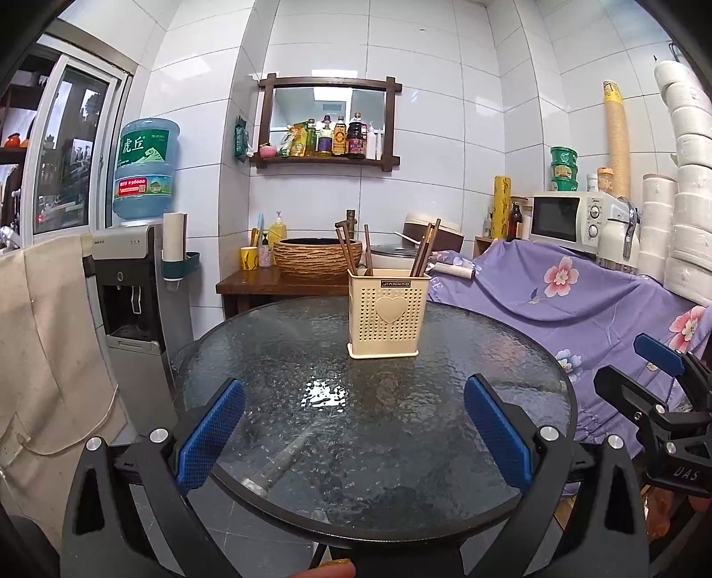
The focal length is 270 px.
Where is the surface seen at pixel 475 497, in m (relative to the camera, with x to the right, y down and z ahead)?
(0.123, 0.204, 0.205)

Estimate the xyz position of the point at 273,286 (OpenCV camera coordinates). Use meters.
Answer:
(-0.309, -0.046, 0.992)

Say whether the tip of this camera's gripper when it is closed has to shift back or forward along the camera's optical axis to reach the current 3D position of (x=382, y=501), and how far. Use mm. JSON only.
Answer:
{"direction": "forward", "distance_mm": 81}

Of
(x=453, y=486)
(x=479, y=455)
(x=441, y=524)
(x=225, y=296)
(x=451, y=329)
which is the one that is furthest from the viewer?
(x=225, y=296)

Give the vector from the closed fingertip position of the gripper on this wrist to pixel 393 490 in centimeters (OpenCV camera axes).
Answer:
(3.9, 15.9, 9.5)

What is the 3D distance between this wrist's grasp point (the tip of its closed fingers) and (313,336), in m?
0.465

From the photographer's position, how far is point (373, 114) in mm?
1241

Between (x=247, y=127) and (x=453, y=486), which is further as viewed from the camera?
(x=247, y=127)

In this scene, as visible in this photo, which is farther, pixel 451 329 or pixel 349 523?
pixel 451 329

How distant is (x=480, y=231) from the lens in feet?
4.839

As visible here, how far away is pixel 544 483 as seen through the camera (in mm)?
46

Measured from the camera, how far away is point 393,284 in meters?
0.460

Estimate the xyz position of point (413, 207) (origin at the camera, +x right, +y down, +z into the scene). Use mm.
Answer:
(317, -497, 1406)

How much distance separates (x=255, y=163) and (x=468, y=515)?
1.554 meters

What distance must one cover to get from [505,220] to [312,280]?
1.053m

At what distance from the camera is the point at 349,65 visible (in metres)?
1.123

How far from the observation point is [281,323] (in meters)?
0.650

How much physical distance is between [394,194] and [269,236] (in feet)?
2.262

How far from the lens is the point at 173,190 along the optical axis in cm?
88.9

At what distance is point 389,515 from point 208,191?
1.140 meters

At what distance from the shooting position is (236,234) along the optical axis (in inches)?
46.45

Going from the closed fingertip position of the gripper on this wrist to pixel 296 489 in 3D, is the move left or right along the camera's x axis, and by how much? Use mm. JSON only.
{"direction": "left", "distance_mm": 59}

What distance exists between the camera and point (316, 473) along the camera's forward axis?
9.63 inches

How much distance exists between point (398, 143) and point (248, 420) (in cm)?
145.2

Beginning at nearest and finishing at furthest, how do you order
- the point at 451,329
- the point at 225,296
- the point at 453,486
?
the point at 453,486
the point at 451,329
the point at 225,296

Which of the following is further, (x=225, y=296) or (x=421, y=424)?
(x=225, y=296)

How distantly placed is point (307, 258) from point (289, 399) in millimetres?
709
